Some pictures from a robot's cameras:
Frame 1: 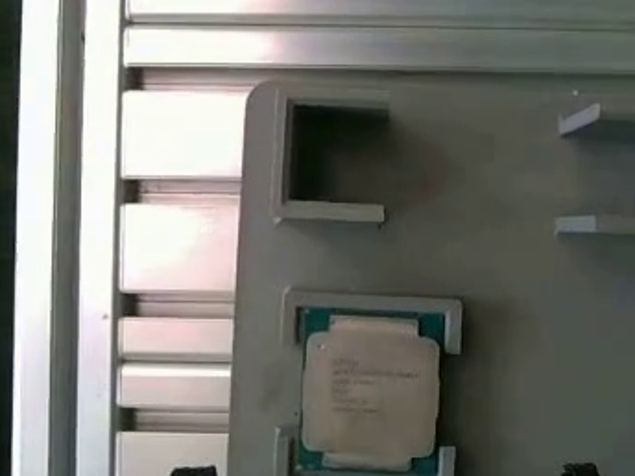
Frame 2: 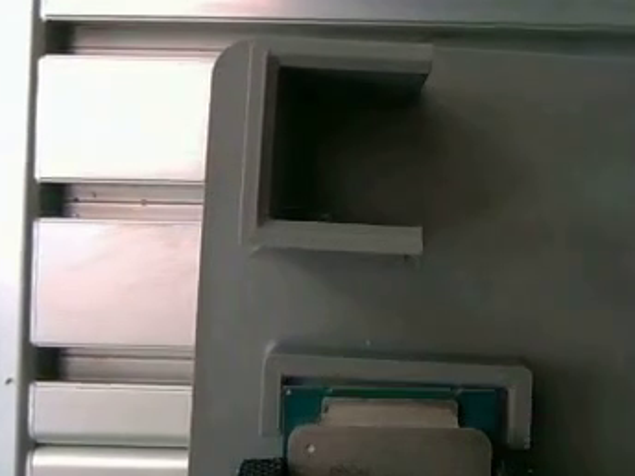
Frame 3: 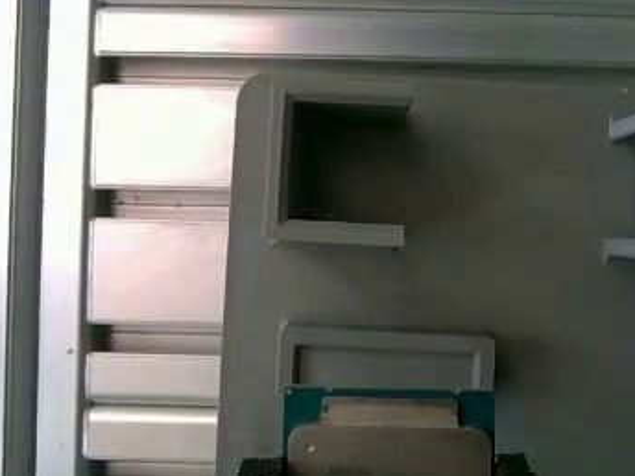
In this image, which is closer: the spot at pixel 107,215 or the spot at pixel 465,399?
the spot at pixel 465,399
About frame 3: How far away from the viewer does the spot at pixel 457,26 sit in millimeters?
around 214 millimetres
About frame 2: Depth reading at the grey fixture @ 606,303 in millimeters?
around 169 millimetres
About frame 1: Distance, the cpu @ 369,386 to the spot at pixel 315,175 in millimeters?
around 72 millimetres
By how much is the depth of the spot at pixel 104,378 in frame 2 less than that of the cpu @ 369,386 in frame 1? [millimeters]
52 millimetres
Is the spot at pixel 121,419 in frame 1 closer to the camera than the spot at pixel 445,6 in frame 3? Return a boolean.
false
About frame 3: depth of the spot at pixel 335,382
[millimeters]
around 202 millimetres
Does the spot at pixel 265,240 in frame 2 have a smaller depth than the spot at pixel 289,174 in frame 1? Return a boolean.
true
